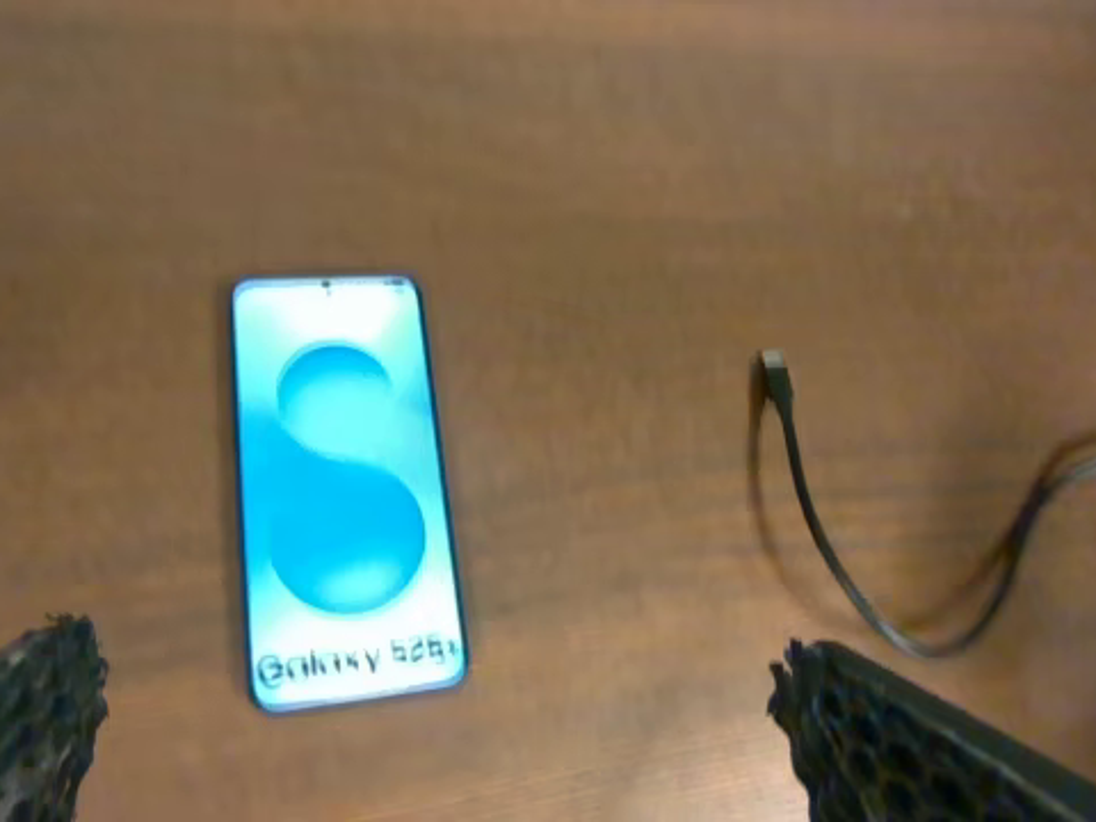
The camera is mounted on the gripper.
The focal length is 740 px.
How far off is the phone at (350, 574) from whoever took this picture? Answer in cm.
26.2

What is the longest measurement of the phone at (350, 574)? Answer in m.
0.160

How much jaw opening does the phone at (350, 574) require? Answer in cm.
7.4

